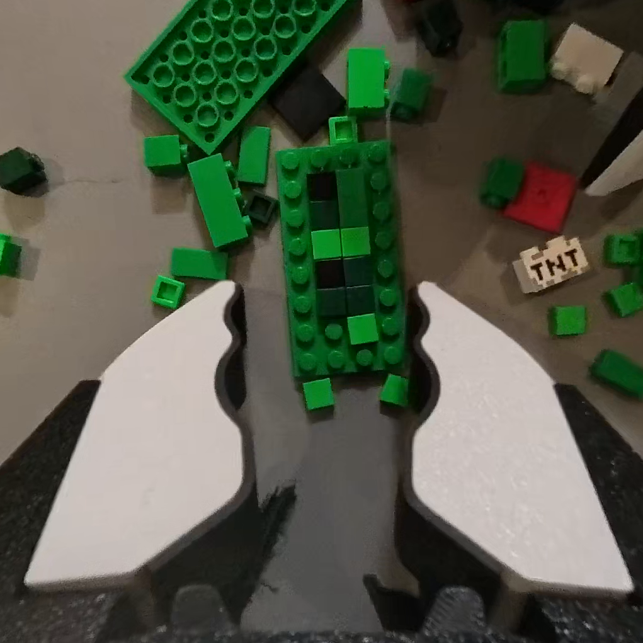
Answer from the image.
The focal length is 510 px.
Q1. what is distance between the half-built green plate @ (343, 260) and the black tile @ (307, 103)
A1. approx. 1.8 in

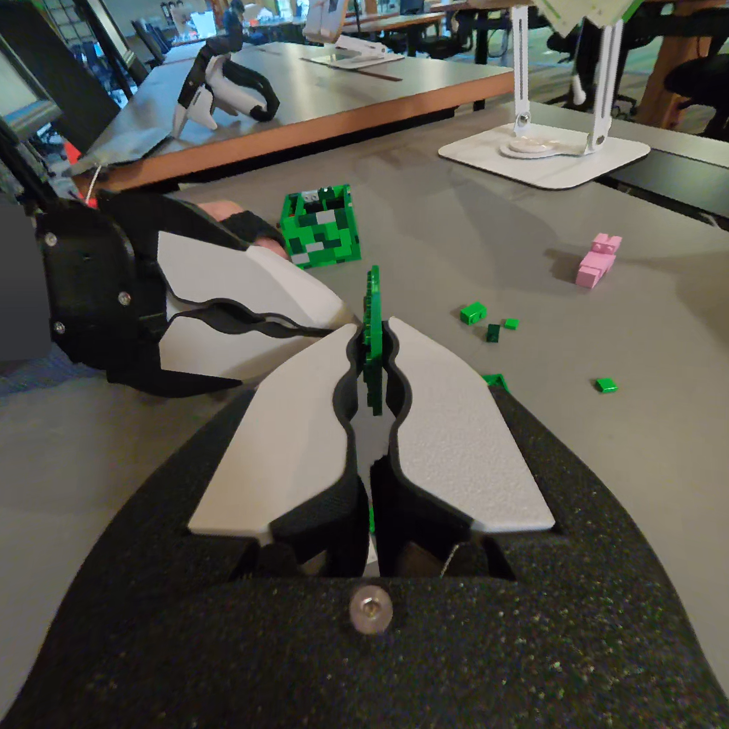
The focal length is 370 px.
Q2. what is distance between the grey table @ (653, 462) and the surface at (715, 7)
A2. approx. 87.9 in

